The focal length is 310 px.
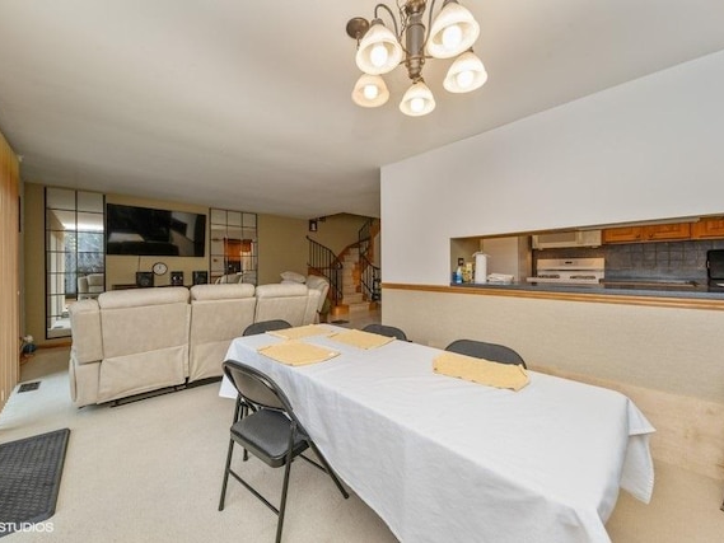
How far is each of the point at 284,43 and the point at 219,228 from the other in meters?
5.51

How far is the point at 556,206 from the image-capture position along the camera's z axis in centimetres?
249

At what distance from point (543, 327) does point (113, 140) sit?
166 inches

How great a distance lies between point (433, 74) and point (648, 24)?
106 cm

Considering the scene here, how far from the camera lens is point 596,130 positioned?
7.50ft

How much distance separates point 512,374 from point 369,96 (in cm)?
150

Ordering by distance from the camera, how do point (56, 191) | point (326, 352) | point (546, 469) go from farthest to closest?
point (56, 191) > point (326, 352) > point (546, 469)

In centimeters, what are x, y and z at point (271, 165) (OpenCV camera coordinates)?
(-110, -128, 369)

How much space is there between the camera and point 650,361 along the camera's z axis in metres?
2.05

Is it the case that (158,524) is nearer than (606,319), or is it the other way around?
(158,524)

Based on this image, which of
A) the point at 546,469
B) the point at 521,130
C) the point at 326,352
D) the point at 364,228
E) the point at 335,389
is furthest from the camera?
the point at 364,228

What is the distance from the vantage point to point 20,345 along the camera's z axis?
3885 mm

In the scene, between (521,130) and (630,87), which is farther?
(521,130)

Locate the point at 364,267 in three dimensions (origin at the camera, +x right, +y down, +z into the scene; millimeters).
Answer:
(46, -117, 8742)

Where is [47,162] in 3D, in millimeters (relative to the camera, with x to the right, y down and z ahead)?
(-3706, -1291, 3497)

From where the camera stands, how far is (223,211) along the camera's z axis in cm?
653

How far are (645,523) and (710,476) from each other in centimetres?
75

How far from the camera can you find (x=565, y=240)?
13.7 ft

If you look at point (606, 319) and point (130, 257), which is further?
point (130, 257)

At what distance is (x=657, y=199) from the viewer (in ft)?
6.84

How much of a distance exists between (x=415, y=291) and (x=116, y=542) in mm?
2866

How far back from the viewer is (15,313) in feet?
9.67

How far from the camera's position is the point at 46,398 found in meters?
2.80
